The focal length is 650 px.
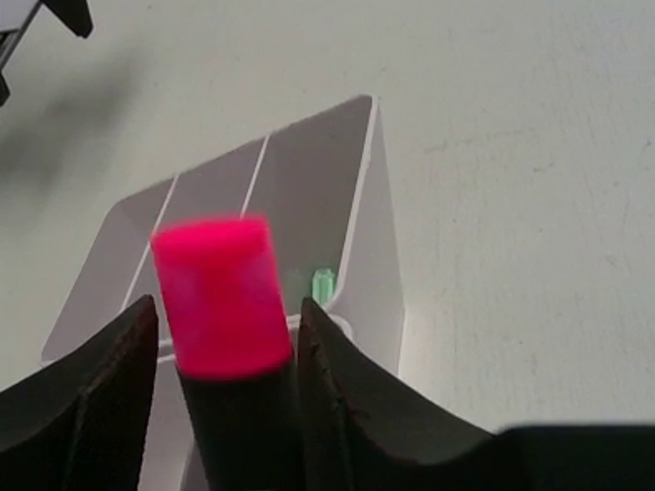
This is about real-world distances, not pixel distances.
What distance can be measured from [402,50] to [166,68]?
18.9 cm

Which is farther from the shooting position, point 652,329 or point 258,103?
point 258,103

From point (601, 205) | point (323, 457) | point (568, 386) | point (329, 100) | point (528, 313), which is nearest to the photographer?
point (323, 457)

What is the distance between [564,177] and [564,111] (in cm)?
5.4

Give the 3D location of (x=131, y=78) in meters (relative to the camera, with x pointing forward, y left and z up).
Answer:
(0.514, 0.160, 0.137)

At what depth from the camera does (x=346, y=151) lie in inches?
10.46

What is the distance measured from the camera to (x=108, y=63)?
0.536 meters

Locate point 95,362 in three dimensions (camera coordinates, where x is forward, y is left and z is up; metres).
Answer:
(0.100, 0.037, -0.019)

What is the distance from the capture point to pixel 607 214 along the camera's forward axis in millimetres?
353

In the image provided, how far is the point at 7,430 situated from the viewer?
0.233 feet

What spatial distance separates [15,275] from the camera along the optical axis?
40.0cm

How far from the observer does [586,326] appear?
31.6 centimetres

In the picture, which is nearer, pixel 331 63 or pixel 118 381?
pixel 118 381

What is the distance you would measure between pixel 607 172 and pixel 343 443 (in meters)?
0.329

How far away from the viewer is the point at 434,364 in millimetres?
316

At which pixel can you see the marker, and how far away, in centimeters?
[220, 303], 12.9 centimeters

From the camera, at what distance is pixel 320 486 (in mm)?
106

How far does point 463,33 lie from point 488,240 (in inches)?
7.34
